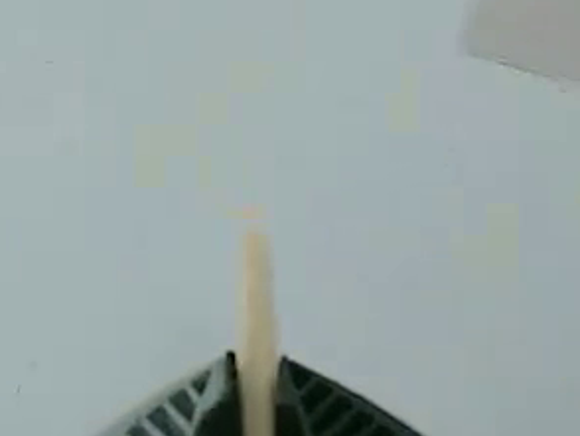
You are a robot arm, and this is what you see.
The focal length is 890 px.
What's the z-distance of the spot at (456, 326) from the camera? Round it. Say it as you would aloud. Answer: Thirty-seven centimetres
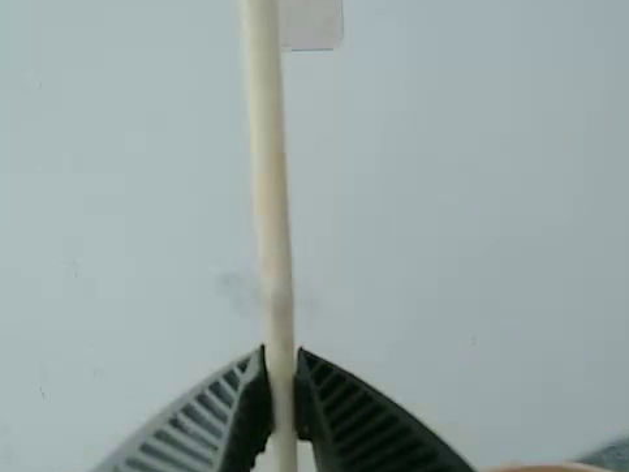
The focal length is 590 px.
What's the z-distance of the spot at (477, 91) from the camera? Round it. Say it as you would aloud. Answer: Thirty-six centimetres
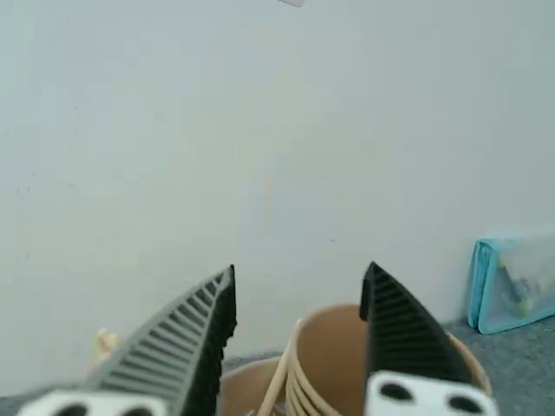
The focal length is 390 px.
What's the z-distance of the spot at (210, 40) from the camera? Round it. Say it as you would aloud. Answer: Twenty-nine centimetres
